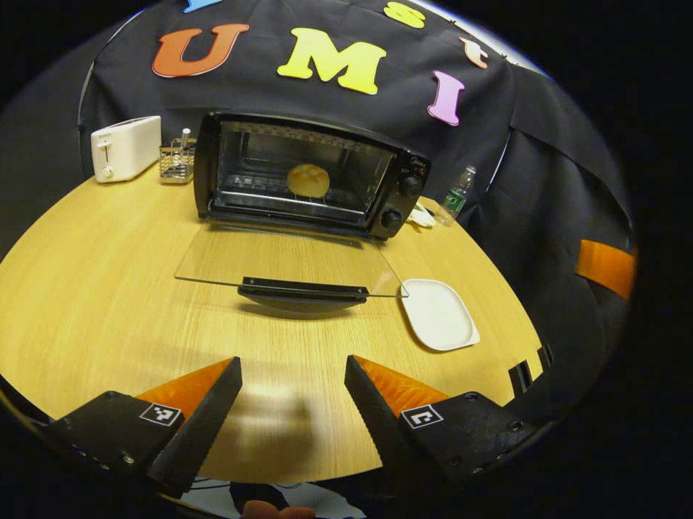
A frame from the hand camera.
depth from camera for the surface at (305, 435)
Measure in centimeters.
14.0 centimeters
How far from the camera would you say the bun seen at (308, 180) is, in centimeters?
32.1 centimeters
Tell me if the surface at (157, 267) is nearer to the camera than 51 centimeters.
Yes
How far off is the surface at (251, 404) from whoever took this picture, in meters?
0.146 meters
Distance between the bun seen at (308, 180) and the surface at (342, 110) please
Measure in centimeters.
47.5 centimeters
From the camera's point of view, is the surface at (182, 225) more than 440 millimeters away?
No
